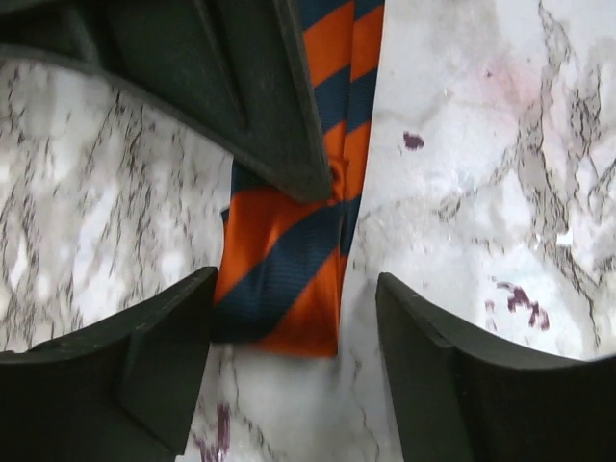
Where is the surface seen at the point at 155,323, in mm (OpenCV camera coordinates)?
(-39, 22, 93)

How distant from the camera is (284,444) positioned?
0.14m

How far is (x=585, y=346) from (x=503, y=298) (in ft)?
0.12

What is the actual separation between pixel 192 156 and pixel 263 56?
66 millimetres

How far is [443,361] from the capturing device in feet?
0.26

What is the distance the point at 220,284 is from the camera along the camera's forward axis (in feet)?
0.40

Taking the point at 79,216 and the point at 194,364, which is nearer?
the point at 194,364

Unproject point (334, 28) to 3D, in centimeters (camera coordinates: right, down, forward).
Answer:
(1.0, -9.0, 16.2)

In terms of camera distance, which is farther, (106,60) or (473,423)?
(106,60)

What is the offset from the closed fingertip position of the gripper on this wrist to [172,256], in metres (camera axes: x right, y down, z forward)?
(-0.050, -0.010, 0.006)

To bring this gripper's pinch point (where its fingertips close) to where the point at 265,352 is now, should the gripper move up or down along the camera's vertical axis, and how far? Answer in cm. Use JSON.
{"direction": "down", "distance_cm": 2.7}

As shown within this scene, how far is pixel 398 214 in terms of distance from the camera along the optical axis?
0.523 feet

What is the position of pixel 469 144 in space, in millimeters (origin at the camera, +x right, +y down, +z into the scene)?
(70, -40, 165)

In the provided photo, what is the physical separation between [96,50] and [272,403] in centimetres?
13.3

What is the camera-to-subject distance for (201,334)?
132mm

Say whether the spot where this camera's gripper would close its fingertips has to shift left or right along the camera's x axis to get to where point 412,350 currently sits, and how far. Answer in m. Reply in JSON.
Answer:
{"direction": "right", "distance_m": 0.034}

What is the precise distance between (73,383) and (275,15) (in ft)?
0.33

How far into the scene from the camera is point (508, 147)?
16.5 cm

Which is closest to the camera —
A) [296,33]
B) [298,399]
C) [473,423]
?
[473,423]

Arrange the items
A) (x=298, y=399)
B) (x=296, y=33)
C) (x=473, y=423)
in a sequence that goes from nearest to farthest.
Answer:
(x=473, y=423), (x=296, y=33), (x=298, y=399)

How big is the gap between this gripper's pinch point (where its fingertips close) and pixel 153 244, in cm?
6.1

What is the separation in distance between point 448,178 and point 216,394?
130 millimetres

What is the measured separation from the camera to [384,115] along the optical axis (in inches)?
6.59

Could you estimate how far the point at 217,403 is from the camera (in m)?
0.14

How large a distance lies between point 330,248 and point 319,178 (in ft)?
0.08

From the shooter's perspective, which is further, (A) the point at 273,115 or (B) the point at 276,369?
(B) the point at 276,369

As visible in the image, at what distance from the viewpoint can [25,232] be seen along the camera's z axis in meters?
0.16
